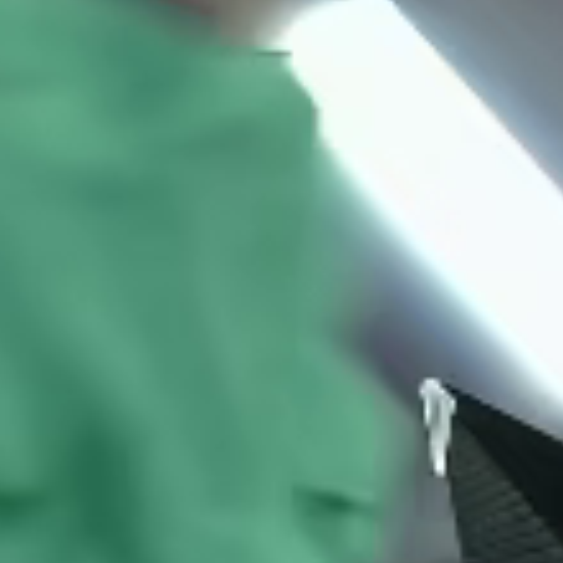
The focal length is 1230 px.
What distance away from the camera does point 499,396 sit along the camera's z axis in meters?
0.398

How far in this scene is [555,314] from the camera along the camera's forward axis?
399 mm

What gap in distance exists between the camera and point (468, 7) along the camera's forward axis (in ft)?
1.212

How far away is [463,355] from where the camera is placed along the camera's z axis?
0.391m
